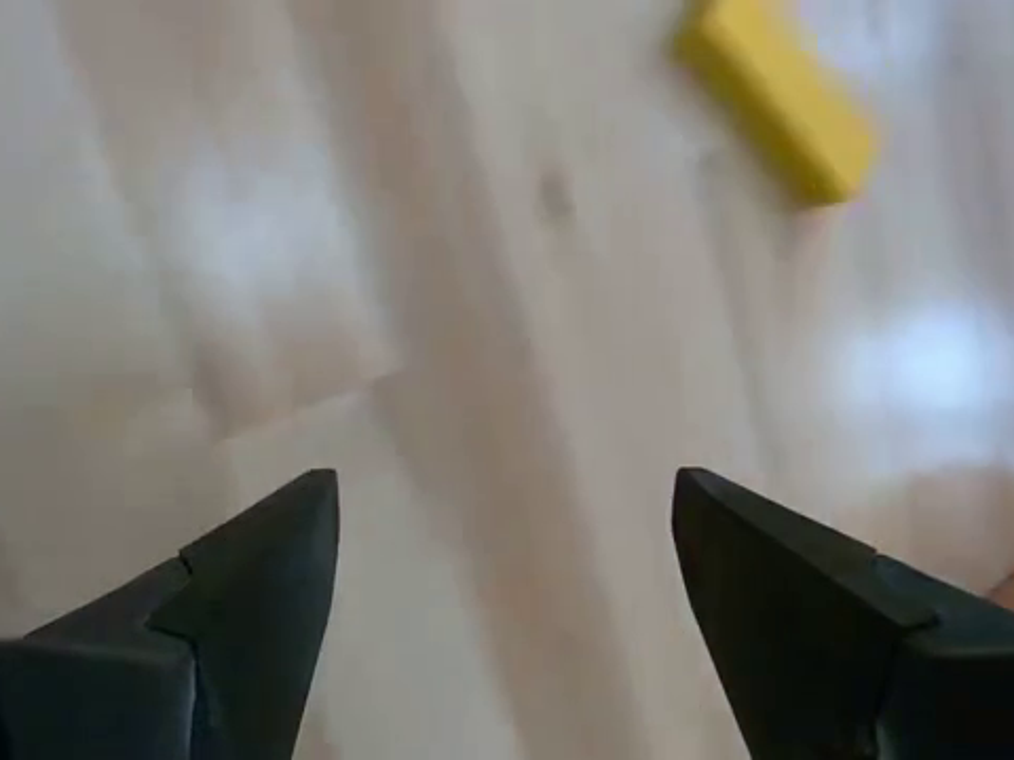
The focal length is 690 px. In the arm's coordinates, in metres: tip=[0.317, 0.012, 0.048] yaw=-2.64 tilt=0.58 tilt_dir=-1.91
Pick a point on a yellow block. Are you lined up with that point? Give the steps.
Yellow block: pixel (776, 96)
Spot straight below the gripper: (379, 466)
Offset right in the picture ≈ 0.118 m
Offset up in the picture ≈ 0.104 m
Picture right, in the arm's axes = (cos(yaw), sin(yaw)) = (cos(-2.64), sin(-2.64)) = (-0.877, -0.481)
Picture up, in the arm's axes = (-sin(yaw), cos(yaw)) = (0.481, -0.877)
Move = offset right × picture right + offset up × picture up = 0.118 × (-0.877, -0.481) + 0.104 × (0.481, -0.877) = (-0.053, -0.148) m
New position = tip + move = (0.317, 0.012) + (-0.053, -0.148) = (0.264, -0.136) m
Distance to move = √((-0.053)² + (-0.148)²) = 0.157 m
Lined up (within 0.02 m)? 0.157 ≥ 0.02, so no
